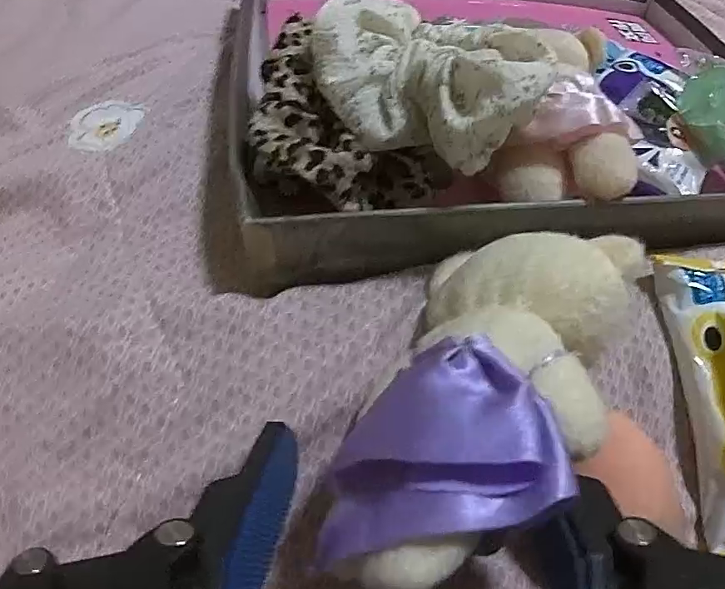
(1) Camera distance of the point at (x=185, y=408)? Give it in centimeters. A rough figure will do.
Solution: ~13 centimeters
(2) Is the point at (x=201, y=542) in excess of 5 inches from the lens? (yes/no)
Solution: no
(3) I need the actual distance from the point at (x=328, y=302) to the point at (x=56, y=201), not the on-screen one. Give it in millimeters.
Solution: ~122 millimeters
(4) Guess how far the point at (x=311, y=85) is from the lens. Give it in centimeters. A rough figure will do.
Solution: ~17 centimeters
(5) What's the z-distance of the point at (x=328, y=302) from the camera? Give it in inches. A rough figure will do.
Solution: ~6 inches
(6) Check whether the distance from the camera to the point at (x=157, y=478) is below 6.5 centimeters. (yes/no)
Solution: no
